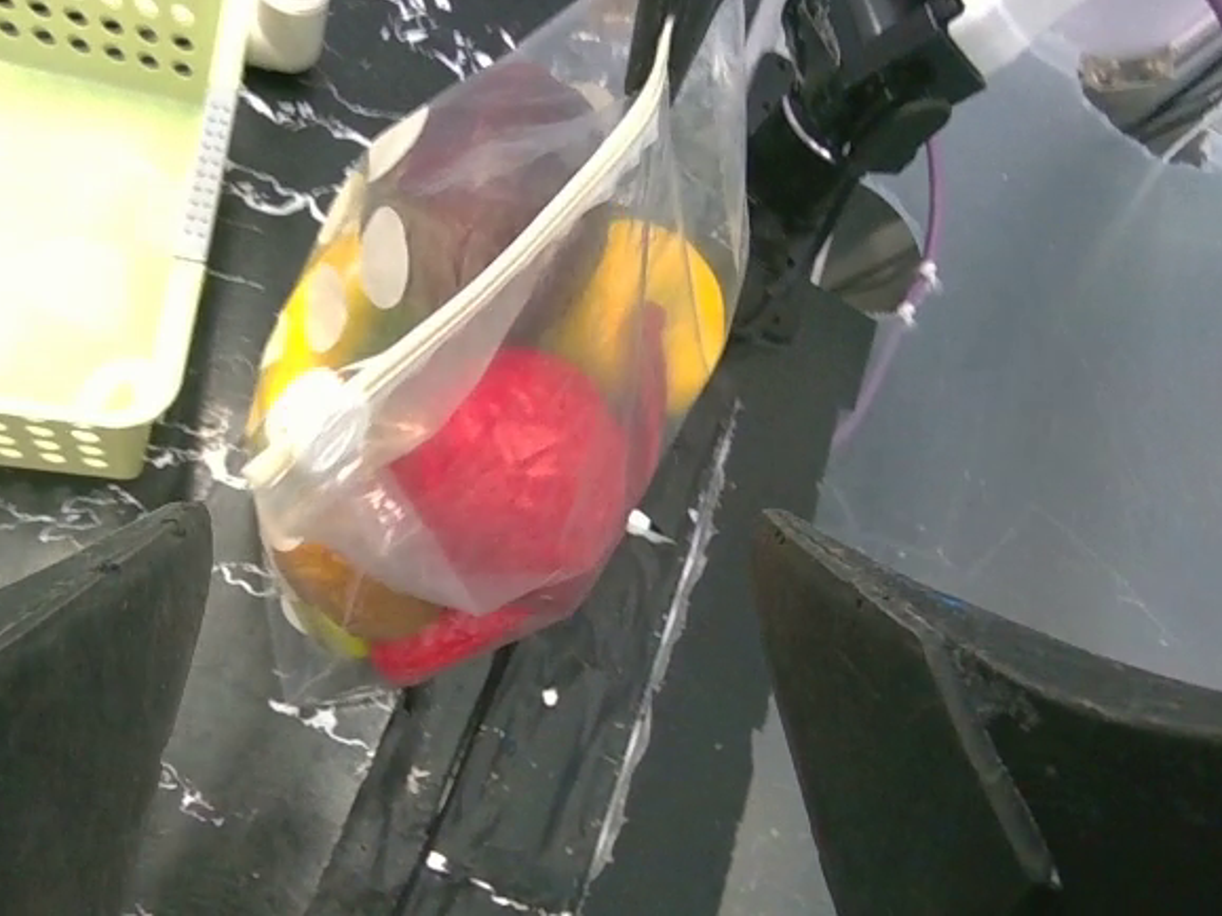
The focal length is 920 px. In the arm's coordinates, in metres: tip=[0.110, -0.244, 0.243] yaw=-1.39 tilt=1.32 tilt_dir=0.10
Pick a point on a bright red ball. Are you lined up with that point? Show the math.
Bright red ball: pixel (516, 478)
Going straight down, the gripper lands at: (305, 703)
Gap right in the image ≈ 0.030 m
Gap up in the image ≈ 0.035 m
Image right, in the arm's axes = (cos(yaw), sin(yaw)) = (cos(-1.39), sin(-1.39)) = (0.180, -0.984)
Image up, in the arm's axes = (-sin(yaw), cos(yaw)) = (0.984, 0.180)
Move = gap right · image right + gap up · image up = 0.030 · (0.180, -0.984) + 0.035 · (0.984, 0.180) = (0.040, -0.023) m
New position = tip + move = (0.110, -0.244) + (0.040, -0.023) = (0.150, -0.267) m
Length of the move = √(0.040² + (-0.023)²) = 0.046 m
Lined up (within 0.02 m)? 0.046 ≥ 0.02, so no
